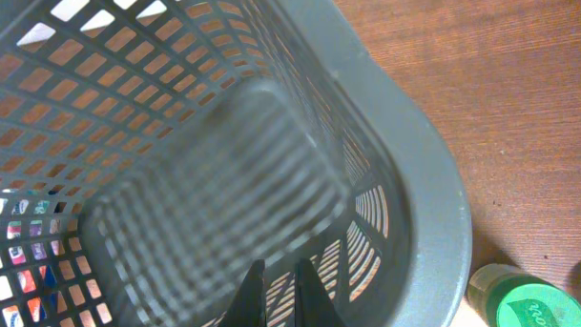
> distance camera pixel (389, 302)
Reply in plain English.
About 0.114 m.
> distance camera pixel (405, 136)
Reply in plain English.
About 0.112 m.
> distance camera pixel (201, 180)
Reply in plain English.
About 0.417 m.
